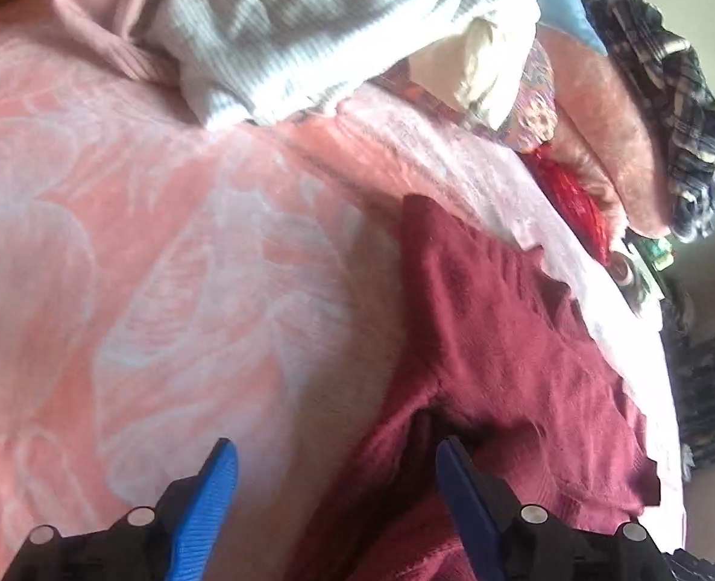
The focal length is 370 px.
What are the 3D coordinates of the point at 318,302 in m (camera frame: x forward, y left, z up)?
(0.225, 0.024, -0.007)

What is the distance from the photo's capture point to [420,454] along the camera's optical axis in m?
0.191

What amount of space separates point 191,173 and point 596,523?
0.474m

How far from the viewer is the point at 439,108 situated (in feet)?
1.448

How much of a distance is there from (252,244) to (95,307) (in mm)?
103

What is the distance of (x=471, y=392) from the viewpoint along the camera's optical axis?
22.1 cm

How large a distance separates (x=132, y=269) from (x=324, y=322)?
115 mm

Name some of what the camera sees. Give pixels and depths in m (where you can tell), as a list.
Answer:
- blanket (67,267): 0.151 m
- red cloth (574,201): 0.650 m
- plaid garment (670,99)

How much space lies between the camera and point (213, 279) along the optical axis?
19.6cm

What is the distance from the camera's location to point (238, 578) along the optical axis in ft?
0.402

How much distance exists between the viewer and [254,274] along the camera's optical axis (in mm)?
212

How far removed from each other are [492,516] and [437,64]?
1.283 feet

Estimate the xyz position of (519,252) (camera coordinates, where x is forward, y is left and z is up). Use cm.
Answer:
(39.3, -18.3, 4.8)

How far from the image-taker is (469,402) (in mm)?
216

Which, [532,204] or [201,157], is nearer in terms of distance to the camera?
[201,157]

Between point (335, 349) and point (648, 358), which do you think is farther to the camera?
point (648, 358)

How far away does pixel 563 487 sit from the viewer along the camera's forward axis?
24.7cm

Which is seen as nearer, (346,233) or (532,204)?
(346,233)
